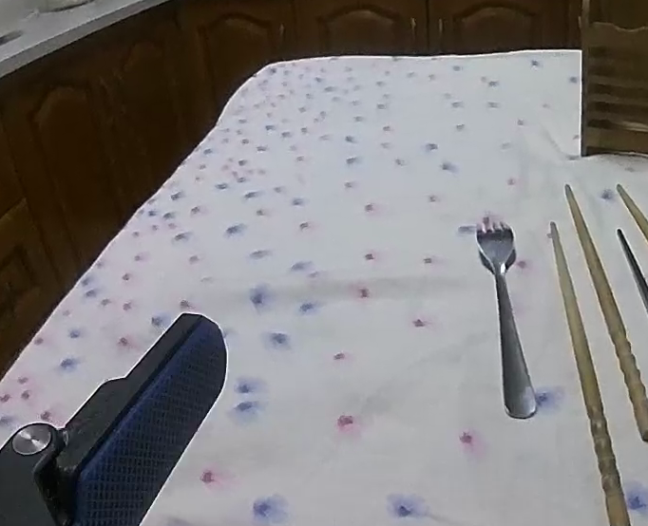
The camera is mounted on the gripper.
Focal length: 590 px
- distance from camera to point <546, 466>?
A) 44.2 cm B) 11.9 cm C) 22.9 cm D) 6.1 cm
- C) 22.9 cm
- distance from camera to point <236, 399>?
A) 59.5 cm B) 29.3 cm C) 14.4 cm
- B) 29.3 cm
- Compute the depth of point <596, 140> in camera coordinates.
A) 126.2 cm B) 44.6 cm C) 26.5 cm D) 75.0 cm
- B) 44.6 cm
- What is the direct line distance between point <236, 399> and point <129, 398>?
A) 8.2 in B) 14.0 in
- A) 8.2 in
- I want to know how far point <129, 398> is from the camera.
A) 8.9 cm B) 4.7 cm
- A) 8.9 cm
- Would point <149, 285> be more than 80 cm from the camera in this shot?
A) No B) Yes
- A) No
